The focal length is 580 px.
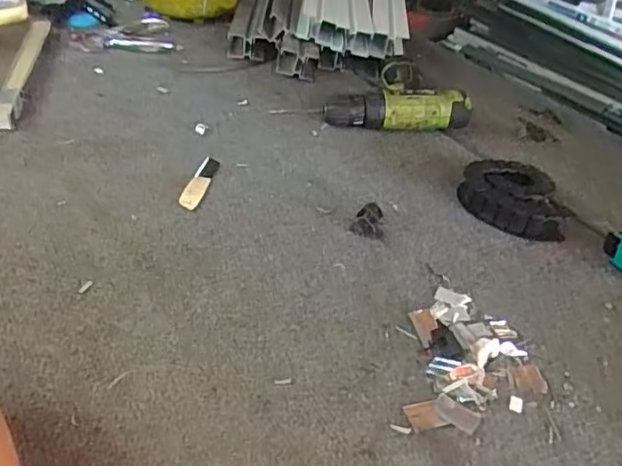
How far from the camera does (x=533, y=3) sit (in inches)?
82.47

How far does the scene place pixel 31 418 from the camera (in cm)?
36.0

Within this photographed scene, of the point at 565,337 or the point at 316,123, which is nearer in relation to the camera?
the point at 565,337

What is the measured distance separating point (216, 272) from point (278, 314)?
0.072 metres

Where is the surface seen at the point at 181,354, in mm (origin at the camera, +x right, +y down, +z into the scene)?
(-97, 90, 424)

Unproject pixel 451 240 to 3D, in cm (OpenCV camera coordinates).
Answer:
(13.7, 0.7, 57.4)

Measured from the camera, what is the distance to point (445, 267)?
0.541 m

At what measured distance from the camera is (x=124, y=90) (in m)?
0.746

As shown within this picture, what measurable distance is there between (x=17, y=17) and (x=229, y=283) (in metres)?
0.638

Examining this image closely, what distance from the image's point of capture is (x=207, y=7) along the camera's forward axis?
0.955m

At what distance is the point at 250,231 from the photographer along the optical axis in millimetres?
551

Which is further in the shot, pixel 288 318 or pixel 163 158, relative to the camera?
pixel 163 158

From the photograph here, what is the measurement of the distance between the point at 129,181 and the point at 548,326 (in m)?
0.419

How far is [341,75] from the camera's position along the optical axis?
0.880 metres

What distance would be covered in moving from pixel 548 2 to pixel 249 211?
6.502 ft

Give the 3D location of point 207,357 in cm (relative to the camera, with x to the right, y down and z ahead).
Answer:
(-7.7, 9.3, 42.5)

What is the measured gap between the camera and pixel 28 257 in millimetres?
477

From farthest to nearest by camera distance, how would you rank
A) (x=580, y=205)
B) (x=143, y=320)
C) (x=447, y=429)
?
(x=580, y=205) → (x=143, y=320) → (x=447, y=429)

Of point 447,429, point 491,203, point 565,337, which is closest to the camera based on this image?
point 447,429

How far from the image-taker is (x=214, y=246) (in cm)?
52.9

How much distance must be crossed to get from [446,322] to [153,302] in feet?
0.780

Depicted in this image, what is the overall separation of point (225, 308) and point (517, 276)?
271mm

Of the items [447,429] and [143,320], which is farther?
[143,320]
